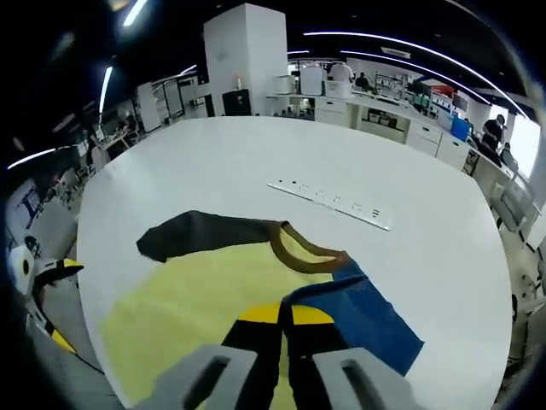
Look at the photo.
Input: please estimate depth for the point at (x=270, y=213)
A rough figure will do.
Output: around 354 mm
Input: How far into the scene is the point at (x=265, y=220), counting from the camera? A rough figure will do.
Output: around 336 mm
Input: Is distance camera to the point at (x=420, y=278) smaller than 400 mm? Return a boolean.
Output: true
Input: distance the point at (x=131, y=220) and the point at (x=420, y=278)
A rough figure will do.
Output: around 664 mm
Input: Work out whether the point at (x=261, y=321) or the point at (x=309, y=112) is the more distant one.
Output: the point at (x=309, y=112)
